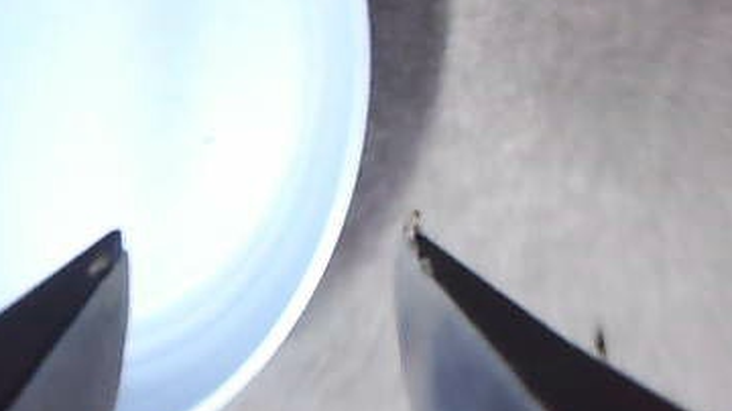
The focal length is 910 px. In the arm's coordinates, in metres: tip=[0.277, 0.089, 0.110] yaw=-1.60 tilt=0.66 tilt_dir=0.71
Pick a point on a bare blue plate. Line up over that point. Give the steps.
Bare blue plate: at (35, 27)
Where the gripper would land: (461, 246)
Offset right in the image ≈ -0.124 m
Offset up in the image ≈ 0.057 m
Image right, in the arm's axes = (cos(yaw), sin(yaw)) = (cos(-1.60), sin(-1.60)) = (-0.029, -1.000)
Image up, in the arm's axes = (-sin(yaw), cos(yaw)) = (1.000, -0.029)
Move = offset right × image right + offset up × image up = -0.124 × (-0.029, -1.000) + 0.057 × (1.000, -0.029) = (0.061, 0.122) m
New position = tip + move = (0.277, 0.089) + (0.061, 0.122) = (0.338, 0.211) m
Distance to move = √(0.061² + 0.122²) = 0.136 m
Already lined up (within 0.02 m)? 0.136 ≥ 0.02, so no
